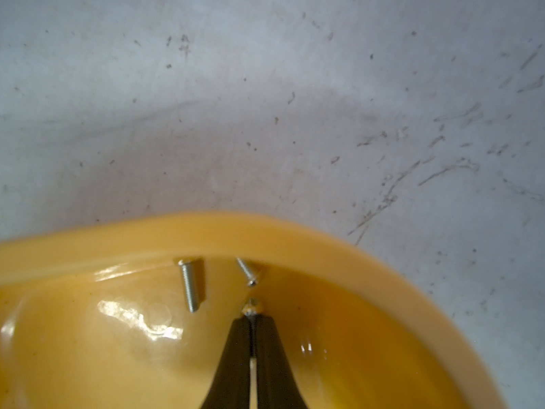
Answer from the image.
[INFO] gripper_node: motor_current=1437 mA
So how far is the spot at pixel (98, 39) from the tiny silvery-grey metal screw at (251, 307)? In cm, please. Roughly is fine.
12
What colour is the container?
The container is yellow-orange.
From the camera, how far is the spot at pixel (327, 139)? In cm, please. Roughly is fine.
10
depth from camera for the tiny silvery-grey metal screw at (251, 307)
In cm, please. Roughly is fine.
10
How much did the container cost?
Can't tell from the photo.
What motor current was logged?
The logged motor current was 1437 mA.
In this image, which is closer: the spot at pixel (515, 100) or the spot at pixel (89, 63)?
spot at pixel (89, 63)
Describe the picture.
A dark pointed gripper reaches into a yellow-orange container holding small metal screws, on a pale, scuffed surface.
